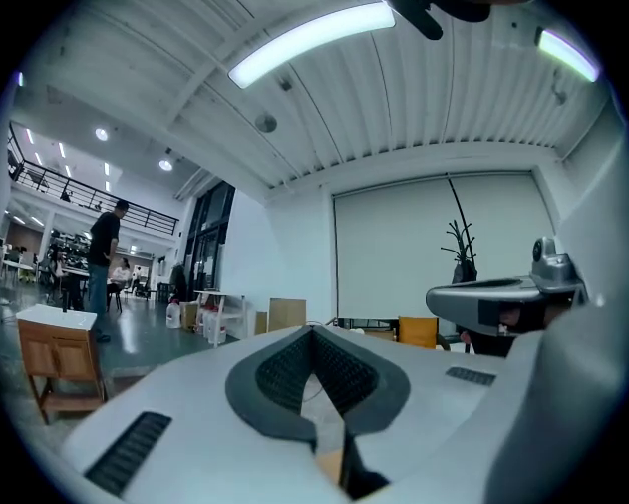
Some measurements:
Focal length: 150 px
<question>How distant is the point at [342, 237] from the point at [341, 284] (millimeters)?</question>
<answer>roughly 693mm</answer>
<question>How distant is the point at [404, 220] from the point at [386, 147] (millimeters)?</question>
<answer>roughly 1071mm</answer>
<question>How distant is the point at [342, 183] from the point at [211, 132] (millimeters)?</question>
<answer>roughly 1957mm</answer>
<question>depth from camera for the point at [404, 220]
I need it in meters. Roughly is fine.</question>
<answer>roughly 1.85m</answer>
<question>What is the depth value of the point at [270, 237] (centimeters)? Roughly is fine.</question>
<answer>roughly 254cm</answer>
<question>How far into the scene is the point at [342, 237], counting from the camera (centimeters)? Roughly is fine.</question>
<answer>roughly 219cm</answer>
